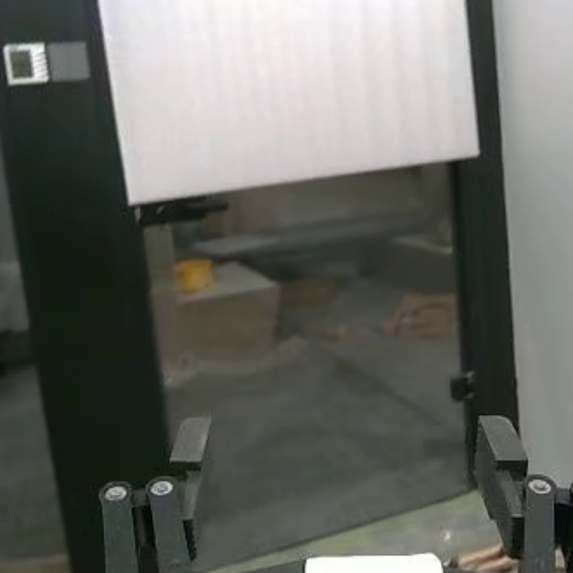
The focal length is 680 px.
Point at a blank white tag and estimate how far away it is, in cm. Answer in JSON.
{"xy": [364, 570], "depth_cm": 11.3}
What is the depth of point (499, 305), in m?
2.005
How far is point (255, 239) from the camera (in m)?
1.781
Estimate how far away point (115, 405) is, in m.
1.682
